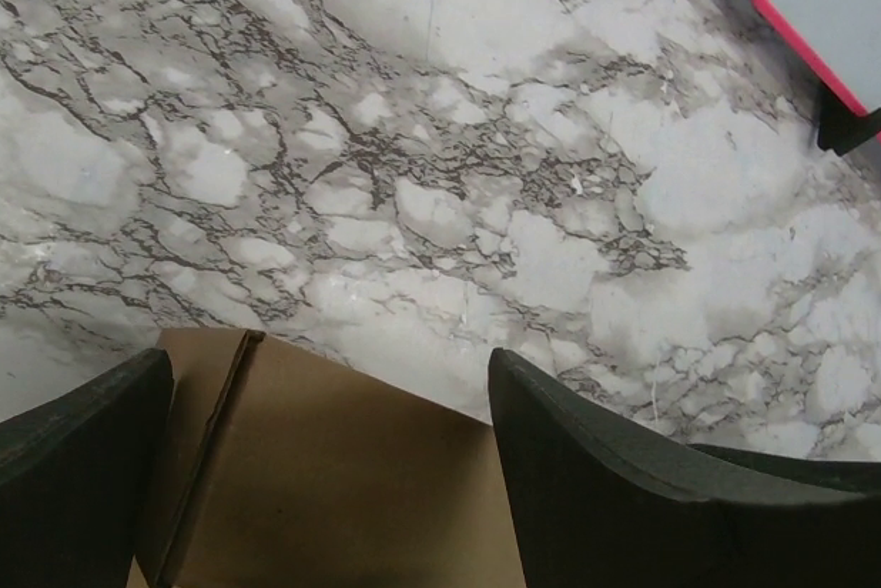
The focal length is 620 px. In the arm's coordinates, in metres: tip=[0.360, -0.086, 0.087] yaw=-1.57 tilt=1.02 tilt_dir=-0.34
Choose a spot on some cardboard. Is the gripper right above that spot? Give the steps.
Cardboard: pixel (328, 515)
Going straight down, the gripper lands at: (327, 362)
Error right in the image ≈ -0.008 m
Error up in the image ≈ -0.031 m
Image right, in the arm's axes = (cos(yaw), sin(yaw)) = (cos(-1.57), sin(-1.57)) = (0.001, -1.000)
Image up, in the arm's axes = (-sin(yaw), cos(yaw)) = (1.000, 0.001)
Move = error right · image right + error up · image up = -0.008 · (0.001, -1.000) + (-0.031) · (1.000, 0.001) = (-0.031, 0.008) m
Goal = tip + move = (0.360, -0.086) + (-0.031, 0.008) = (0.329, -0.078) m
Length of the move = √((-0.031)² + 0.008²) = 0.032 m
Lined up (within 0.02 m)? 0.032 ≥ 0.02, so no
